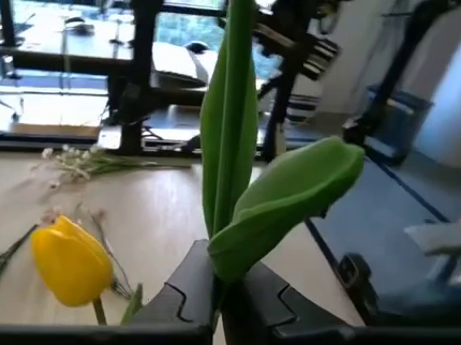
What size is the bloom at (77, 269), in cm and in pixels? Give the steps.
Physical size: about 4.4 cm
Endpoints: (50, 225), (95, 299)
Size in pixels = sqrt((95 - 50)^2 + (299 - 225)^2) = 87 px
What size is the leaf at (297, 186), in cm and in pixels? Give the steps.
Physical size: about 4.2 cm
Endpoints: (211, 256), (349, 145)
Size in pixels = sqrt((349 - 211)^2 + (256 - 145)^2) = 177 px
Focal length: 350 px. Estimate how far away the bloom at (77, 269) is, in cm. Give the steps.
Distance = focal length * physical size / size in pixels = 350 * 4.4 / 87 = 17.7 cm
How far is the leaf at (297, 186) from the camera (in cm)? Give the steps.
Distance = focal length * physical size / size in pixels = 350 * 4.2 / 177 = 8.3 cm
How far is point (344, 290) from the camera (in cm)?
57.6
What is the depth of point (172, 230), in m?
0.66
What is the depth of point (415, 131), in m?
2.90
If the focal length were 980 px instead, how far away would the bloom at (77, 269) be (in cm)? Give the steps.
Distance = focal length * physical size / size in pixels = 980 * 4.4 / 87 = 49.6 cm
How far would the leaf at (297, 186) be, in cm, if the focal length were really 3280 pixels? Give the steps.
Distance = focal length * physical size / size in pixels = 3280 * 4.2 / 177 = 77.8 cm
